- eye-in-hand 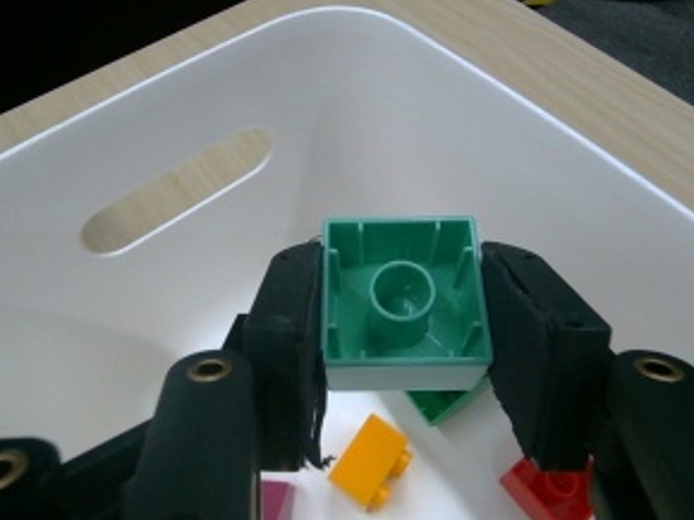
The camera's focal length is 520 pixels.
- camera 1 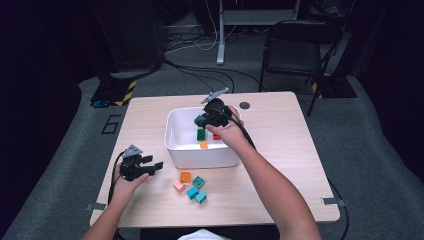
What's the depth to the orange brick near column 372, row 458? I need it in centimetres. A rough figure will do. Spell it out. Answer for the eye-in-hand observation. twenty-one centimetres
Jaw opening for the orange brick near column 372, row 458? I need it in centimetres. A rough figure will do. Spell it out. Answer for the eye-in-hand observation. three centimetres
